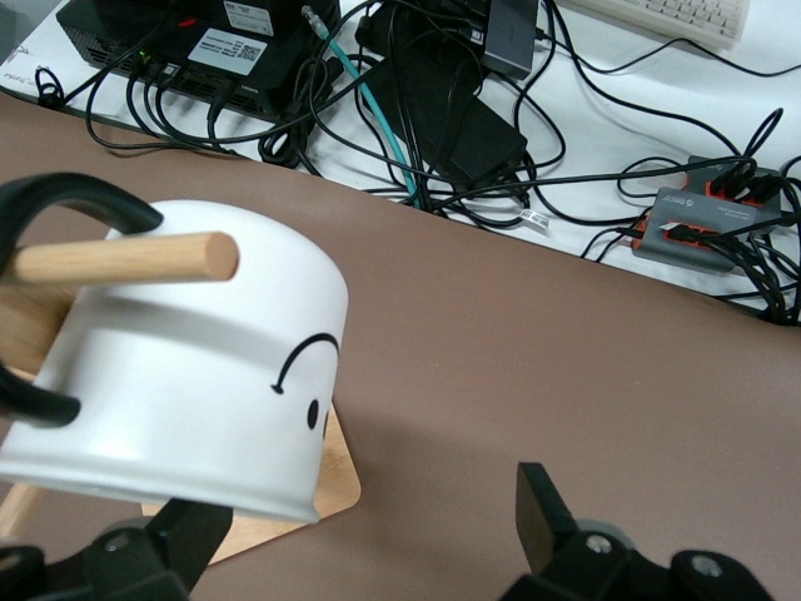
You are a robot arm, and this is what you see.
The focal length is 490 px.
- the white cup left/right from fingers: 0.042m left
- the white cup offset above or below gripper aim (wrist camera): 0.046m up
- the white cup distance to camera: 0.125m
